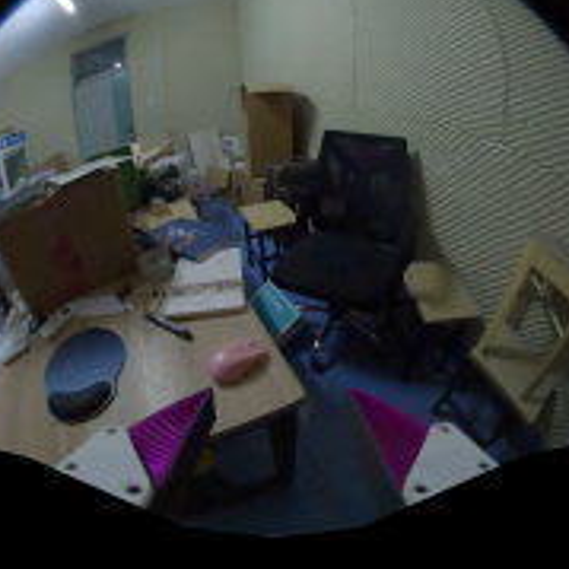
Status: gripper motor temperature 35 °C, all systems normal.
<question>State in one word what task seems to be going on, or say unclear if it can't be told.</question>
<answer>Unclear</answer>
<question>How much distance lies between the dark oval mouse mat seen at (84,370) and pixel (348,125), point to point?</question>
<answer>about 6.2 feet</answer>
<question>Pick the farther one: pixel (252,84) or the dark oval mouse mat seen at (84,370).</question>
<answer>pixel (252,84)</answer>
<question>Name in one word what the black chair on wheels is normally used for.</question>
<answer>Sitting</answer>
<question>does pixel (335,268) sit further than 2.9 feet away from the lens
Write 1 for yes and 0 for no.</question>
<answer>1</answer>
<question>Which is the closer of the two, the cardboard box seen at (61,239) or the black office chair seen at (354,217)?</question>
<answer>the cardboard box</answer>
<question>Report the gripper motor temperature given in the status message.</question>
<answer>The gripper motor temperature is 35 °C.</answer>
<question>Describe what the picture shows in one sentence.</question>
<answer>A two-jawed gripper with magenta inner pads is held near a cluttered wooden desk with a pink mouse and a dark mouse mat, in a messy room with a black office chair, stools and cardboard boxes.</answer>
